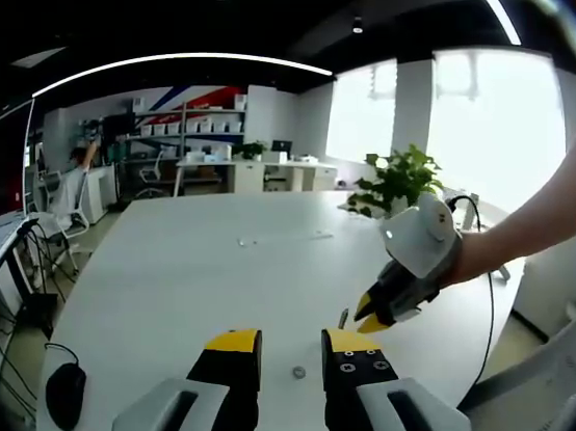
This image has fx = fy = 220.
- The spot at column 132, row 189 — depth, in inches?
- Roughly 158.5 in.
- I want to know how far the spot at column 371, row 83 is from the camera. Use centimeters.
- 316.9 cm or so.
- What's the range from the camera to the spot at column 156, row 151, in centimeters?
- That's 449.7 cm.
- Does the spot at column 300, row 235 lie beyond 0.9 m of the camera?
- no
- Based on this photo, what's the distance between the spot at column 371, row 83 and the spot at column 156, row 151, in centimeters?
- roughly 485.6 cm
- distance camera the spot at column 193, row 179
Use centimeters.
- Looks like 430.8 cm.
